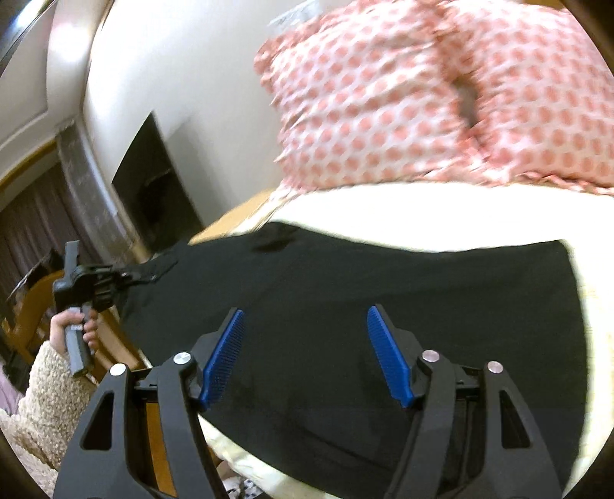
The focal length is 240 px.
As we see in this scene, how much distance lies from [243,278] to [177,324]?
103mm

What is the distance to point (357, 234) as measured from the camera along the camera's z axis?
0.301m

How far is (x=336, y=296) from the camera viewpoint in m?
0.210

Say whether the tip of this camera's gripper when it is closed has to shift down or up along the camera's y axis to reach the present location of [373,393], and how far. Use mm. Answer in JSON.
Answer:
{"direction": "down", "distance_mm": 53}

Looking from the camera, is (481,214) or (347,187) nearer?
(481,214)

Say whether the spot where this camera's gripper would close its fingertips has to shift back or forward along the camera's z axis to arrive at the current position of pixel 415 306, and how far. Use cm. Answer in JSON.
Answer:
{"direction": "forward", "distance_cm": 4.0}

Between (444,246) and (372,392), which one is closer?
(372,392)

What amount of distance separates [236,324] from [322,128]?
44.8 cm

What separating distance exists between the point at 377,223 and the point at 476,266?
15.6 centimetres

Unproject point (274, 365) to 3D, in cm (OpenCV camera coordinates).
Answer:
(-2.5, 9.0, 16.9)

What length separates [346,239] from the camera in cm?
28.6

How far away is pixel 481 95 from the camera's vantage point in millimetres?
279

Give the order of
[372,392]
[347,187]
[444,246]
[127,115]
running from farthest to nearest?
1. [127,115]
2. [347,187]
3. [444,246]
4. [372,392]

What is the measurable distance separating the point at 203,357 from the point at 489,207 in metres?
0.332

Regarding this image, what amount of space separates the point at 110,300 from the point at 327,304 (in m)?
0.373

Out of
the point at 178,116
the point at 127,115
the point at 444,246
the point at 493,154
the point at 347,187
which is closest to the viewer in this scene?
the point at 444,246

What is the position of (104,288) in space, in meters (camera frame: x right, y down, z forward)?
(-0.328, 0.061, 0.278)

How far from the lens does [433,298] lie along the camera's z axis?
16.7 cm

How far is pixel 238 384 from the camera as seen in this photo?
0.530 feet

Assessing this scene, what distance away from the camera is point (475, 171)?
0.953ft

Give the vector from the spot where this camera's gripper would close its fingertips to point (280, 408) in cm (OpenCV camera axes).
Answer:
(-1.9, 7.1, 0.5)

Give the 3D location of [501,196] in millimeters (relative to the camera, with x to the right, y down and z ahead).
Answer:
(273, -76, 244)

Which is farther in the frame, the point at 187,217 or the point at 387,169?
the point at 187,217

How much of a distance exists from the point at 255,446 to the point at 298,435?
0.106 ft

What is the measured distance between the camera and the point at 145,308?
298 millimetres

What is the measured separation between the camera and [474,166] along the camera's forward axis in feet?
0.974

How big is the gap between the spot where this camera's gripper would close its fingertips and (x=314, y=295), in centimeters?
9.1
